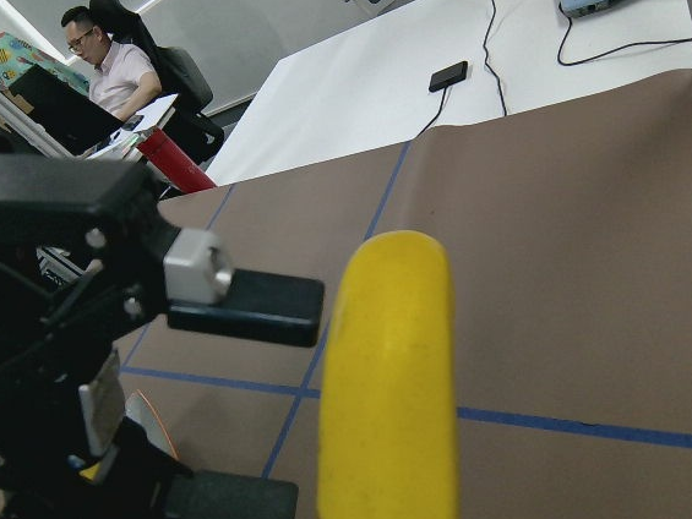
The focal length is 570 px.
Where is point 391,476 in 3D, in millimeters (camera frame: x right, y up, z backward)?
(11, -51, -132)

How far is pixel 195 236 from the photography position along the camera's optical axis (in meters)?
0.160

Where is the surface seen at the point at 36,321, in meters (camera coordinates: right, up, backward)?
(-0.095, -0.019, -0.171)

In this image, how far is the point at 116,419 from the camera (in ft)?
0.635

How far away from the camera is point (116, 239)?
0.479ft

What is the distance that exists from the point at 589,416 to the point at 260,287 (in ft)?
1.153

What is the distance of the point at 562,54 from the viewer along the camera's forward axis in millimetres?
917

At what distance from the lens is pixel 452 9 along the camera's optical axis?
1.256 meters

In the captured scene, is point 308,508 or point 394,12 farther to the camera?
point 394,12

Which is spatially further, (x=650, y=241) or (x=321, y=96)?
(x=321, y=96)

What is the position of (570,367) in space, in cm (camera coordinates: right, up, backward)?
(18.2, -8.8, -45.9)

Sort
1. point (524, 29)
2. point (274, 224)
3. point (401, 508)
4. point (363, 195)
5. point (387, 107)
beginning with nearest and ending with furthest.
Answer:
point (401, 508)
point (363, 195)
point (274, 224)
point (524, 29)
point (387, 107)

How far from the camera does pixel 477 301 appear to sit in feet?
1.830

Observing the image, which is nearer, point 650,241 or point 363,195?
point 650,241

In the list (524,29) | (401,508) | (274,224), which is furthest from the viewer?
(524,29)

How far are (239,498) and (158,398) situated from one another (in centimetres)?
59.2

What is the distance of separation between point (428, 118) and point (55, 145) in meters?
0.777

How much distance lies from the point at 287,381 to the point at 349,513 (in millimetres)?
520

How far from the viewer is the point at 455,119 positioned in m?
0.980

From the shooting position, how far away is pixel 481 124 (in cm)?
73.5

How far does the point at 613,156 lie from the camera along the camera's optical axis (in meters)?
0.576

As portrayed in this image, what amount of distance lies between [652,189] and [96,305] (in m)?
0.513

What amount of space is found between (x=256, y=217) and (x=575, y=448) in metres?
0.644
